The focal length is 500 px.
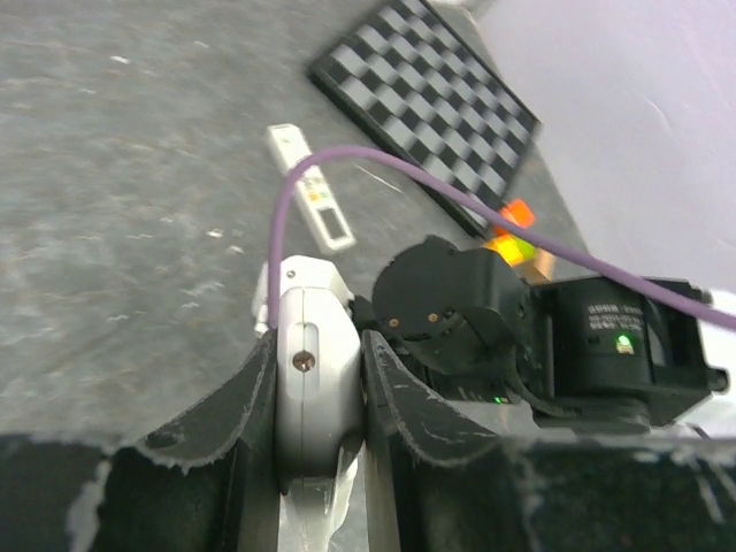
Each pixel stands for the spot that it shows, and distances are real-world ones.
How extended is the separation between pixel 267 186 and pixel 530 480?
0.509 m

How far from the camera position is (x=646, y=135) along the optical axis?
2.504 ft

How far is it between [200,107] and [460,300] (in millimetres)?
395

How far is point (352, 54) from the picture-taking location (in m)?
0.641

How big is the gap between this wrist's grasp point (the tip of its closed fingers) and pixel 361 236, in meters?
0.425

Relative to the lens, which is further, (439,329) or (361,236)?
(361,236)

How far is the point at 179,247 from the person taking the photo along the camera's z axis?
0.442 m

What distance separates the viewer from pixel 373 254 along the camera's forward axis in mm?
568

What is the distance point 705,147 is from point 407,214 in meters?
0.436

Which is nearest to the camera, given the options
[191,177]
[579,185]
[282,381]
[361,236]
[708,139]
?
[282,381]

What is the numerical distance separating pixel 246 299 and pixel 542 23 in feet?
2.329

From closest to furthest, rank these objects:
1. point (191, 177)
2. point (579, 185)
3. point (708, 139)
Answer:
1. point (191, 177)
2. point (708, 139)
3. point (579, 185)

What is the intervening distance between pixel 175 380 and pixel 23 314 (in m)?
0.124

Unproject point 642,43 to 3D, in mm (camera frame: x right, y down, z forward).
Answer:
(394, -336, 745)

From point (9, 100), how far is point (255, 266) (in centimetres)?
25.6

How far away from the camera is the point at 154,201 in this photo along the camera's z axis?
0.444 metres

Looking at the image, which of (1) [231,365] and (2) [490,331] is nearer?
(2) [490,331]

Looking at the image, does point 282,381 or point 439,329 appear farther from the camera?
point 439,329

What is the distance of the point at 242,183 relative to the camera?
503 millimetres

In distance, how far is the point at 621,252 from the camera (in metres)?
0.820

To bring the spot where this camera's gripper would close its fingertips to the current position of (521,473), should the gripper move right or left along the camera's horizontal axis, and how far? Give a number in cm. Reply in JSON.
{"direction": "right", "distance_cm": 2.5}

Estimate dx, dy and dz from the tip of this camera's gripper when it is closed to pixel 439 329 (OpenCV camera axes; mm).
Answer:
(48, 7, 94)

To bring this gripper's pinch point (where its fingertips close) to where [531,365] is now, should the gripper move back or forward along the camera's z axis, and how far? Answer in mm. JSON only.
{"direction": "forward", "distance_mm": 125}

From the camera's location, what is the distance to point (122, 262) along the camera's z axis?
0.409 meters

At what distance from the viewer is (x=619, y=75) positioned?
77.6 cm

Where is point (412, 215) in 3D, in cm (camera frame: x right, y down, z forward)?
(5.4, -7.5, 62.8)

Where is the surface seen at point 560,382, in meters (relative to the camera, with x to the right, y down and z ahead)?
(0.102, 0.057, 0.273)
